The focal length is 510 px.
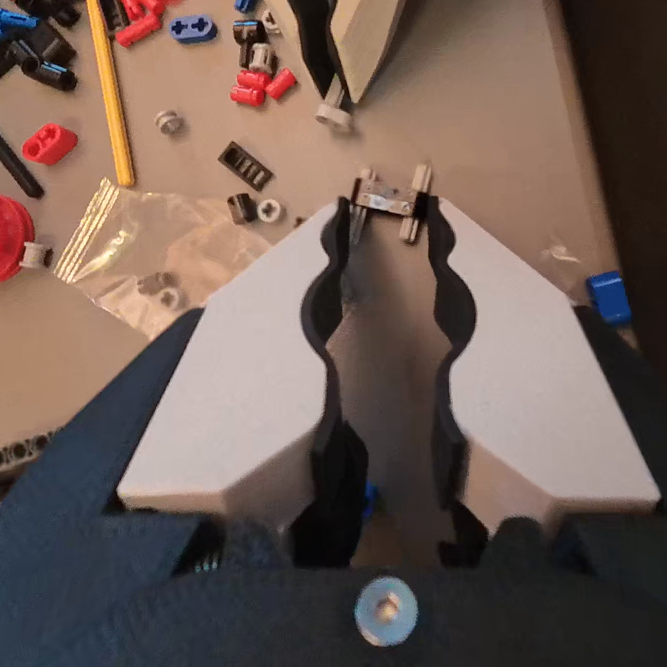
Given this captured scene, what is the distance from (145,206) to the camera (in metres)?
0.171

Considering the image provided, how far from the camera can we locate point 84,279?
6.99 inches

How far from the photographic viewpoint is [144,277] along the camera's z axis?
173 mm

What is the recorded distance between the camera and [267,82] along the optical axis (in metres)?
0.157

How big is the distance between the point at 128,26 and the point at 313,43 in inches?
2.98

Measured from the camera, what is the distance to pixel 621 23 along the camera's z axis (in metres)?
0.117

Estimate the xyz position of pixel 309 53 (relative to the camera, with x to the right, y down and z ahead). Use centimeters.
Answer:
(-0.6, -7.9, 13.4)

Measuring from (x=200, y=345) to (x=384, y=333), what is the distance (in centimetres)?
7.6

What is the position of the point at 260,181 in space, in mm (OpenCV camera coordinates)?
(-22, -49, 160)

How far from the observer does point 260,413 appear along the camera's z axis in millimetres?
78

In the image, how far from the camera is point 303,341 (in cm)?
8.8

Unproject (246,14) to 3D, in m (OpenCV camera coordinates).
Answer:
(-0.029, -0.108, 0.161)

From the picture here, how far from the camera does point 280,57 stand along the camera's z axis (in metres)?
0.159

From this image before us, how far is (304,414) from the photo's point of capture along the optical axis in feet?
0.252
